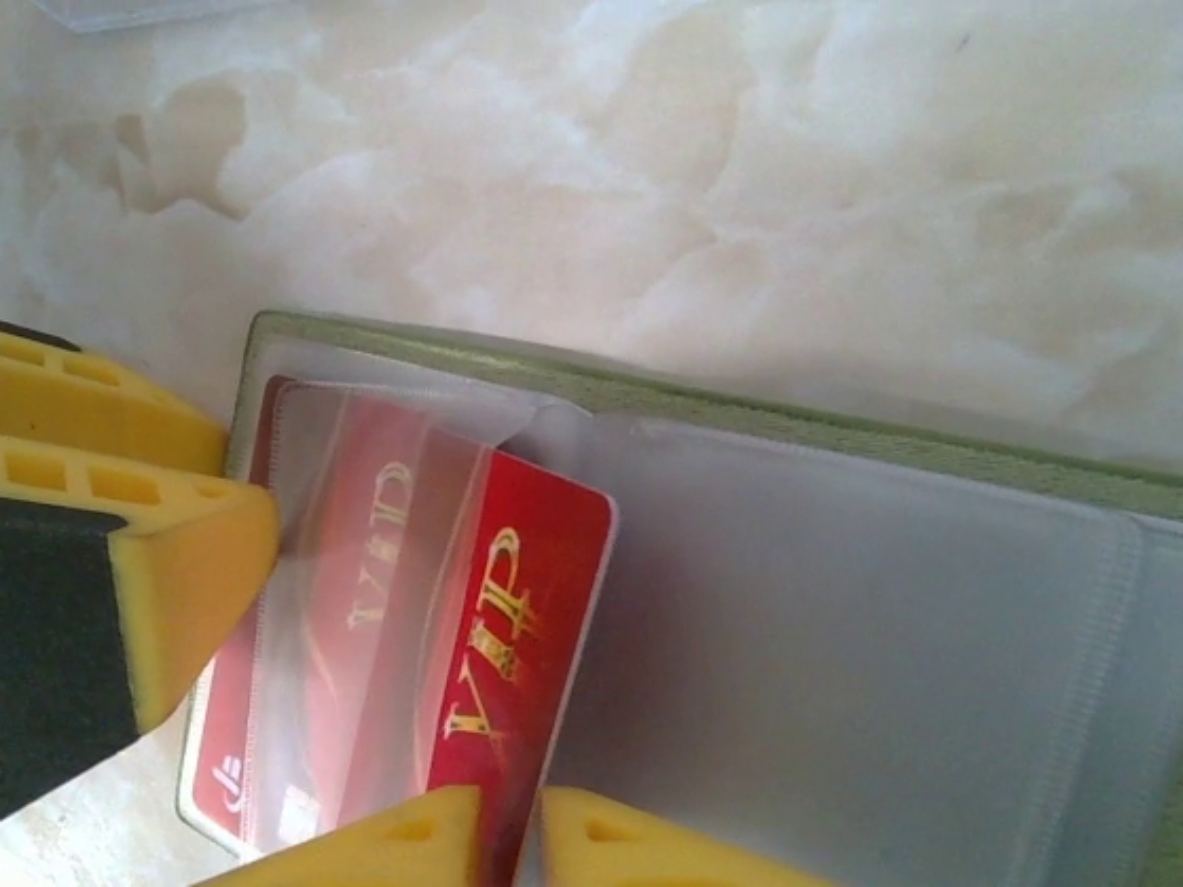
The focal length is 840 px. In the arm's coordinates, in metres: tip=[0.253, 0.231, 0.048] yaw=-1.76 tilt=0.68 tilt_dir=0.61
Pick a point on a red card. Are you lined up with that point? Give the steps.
Red card: pixel (506, 612)
Where the gripper would land if lowered straight down: (531, 816)
Offset right in the image ≈ -0.004 m
Offset up in the image ≈ 0.024 m
Image right, in the arm's axes = (cos(yaw), sin(yaw)) = (cos(-1.76), sin(-1.76)) = (-0.188, -0.982)
Image up, in the arm's axes = (-sin(yaw), cos(yaw)) = (0.982, -0.188)
Move = offset right × image right + offset up × image up = -0.004 × (-0.188, -0.982) + 0.024 × (0.982, -0.188) = (0.024, -0.001) m
Goal = tip + move = (0.253, 0.231) + (0.024, -0.001) = (0.277, 0.230) m
Distance to move = √(0.024² + (-0.001)²) = 0.024 m
Lined up (within 0.02 m)? 0.024 ≥ 0.02, so no
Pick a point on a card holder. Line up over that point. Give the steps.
Card holder: pixel (843, 636)
Where the gripper would land if lowered straight down: (531, 816)
Offset right in the image ≈ 0.030 m
Offset up in the image ≈ 0.019 m
Image right, in the arm's axes = (cos(yaw), sin(yaw)) = (cos(-1.76), sin(-1.76)) = (-0.188, -0.982)
Image up, in the arm's axes = (-sin(yaw), cos(yaw)) = (0.982, -0.188)
Move = offset right × image right + offset up × image up = 0.030 × (-0.188, -0.982) + 0.019 × (0.982, -0.188) = (0.013, -0.033) m
Goal = tip + move = (0.253, 0.231) + (0.013, -0.033) = (0.266, 0.198) m
Distance to move = √(0.013² + (-0.033)²) = 0.035 m
Lined up before the move (within 0.02 m)? 0.035 ≥ 0.02, so no
